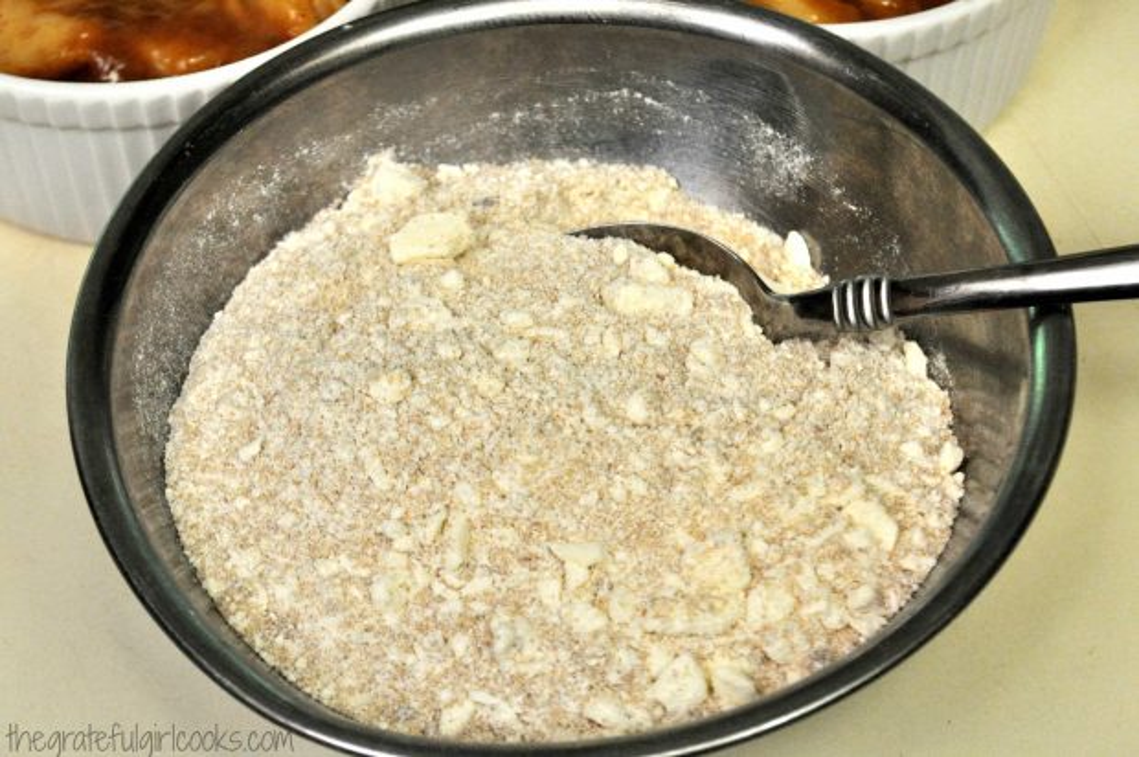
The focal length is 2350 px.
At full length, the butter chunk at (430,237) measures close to 0.7 inches.
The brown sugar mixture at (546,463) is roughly 5.7 inches across.
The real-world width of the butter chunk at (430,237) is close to 0.4 inches.
